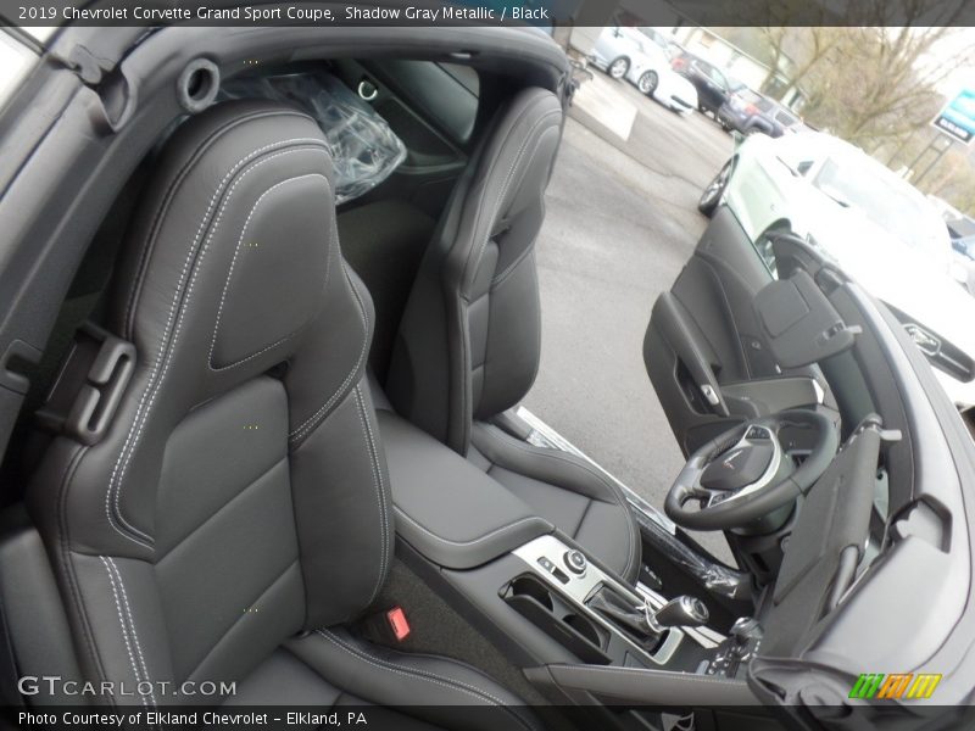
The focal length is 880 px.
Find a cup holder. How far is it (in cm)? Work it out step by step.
Pixel: (556, 618)
Edge pixels: (510, 582), (608, 658)
Size in the image = √((608 - 510)² + (658 - 582)²) = 124 px
Real size ≈ 17.3 cm
Distance = focal length × real size / size in the image = 880 × 17.3 / 124 = 122.8 cm
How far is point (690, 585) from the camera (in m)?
1.590
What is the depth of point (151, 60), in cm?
71.0
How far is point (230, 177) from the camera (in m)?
0.763
